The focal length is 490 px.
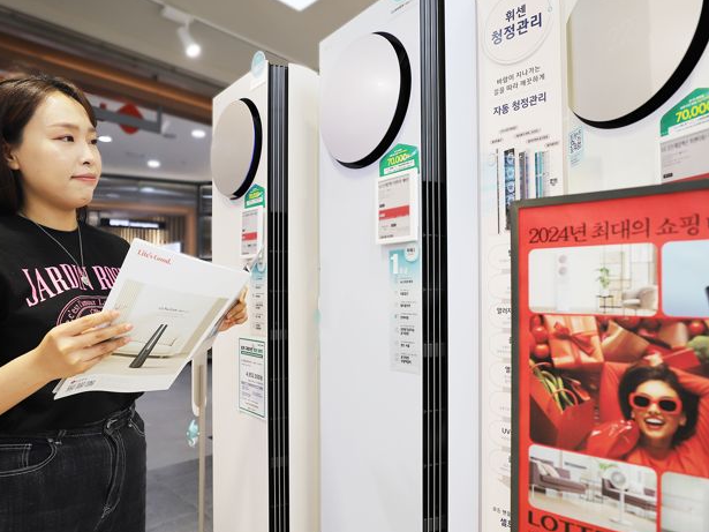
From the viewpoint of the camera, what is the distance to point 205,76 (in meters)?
5.05

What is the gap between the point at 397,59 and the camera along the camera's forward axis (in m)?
1.19

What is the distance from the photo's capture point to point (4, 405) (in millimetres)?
976

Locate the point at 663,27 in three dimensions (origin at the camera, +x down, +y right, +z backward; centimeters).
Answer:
(-40, 52, -79)

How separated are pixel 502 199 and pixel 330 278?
59cm

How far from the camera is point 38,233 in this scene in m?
1.19

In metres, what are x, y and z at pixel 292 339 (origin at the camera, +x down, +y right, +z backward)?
(0.25, -0.21, -1.67)

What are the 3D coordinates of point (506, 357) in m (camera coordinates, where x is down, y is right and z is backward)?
(0.21, 0.35, -1.07)

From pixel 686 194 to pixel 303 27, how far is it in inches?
160

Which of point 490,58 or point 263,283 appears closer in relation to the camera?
point 490,58

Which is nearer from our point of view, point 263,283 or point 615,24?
point 615,24

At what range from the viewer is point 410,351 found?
1.16 metres

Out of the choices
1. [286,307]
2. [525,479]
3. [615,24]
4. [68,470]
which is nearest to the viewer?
[525,479]

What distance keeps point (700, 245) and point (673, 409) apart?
20cm

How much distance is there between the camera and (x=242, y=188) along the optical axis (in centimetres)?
179

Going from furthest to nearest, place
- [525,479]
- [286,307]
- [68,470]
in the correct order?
[286,307]
[68,470]
[525,479]

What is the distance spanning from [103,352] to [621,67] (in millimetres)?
1108

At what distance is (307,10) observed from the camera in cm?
386

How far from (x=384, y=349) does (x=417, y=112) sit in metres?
0.59

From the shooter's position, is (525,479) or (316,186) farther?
(316,186)

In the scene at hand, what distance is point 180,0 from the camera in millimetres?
3717

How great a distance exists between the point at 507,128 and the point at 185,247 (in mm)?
8087
